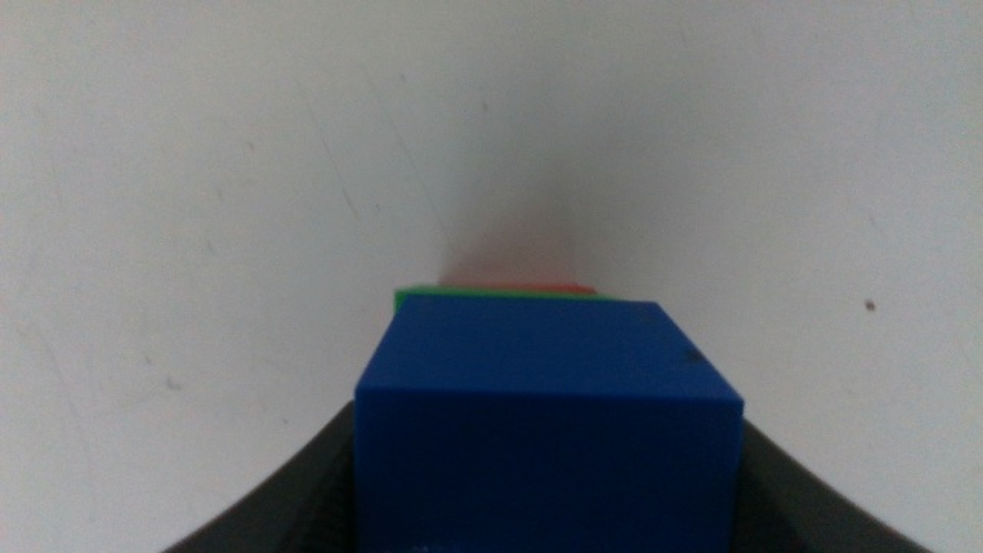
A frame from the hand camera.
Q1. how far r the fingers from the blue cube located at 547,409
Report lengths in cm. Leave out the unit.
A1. 2.3

